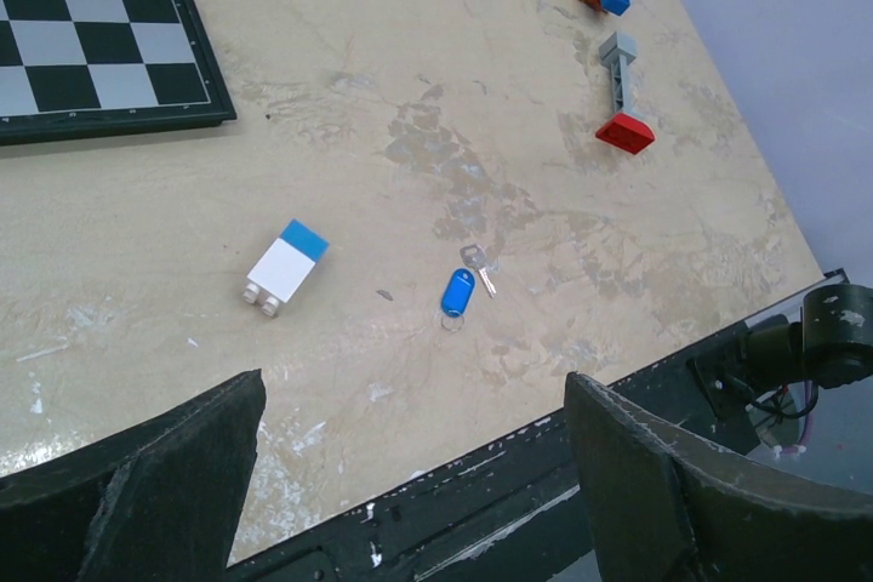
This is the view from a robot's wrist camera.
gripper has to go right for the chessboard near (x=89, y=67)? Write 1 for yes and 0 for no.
0

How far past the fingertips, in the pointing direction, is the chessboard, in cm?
27.7 cm

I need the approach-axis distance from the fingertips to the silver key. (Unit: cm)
26.6 cm

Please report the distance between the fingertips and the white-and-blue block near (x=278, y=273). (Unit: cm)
23.8 cm

